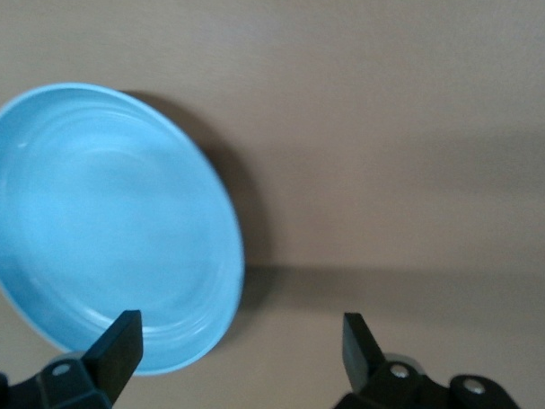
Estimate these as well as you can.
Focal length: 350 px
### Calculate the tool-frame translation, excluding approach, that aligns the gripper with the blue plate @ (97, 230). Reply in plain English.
It's 11.0 centimeters to the left and 2.5 centimeters up in the gripper's frame.

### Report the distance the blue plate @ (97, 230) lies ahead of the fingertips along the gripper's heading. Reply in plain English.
Around 8.5 centimeters forward.

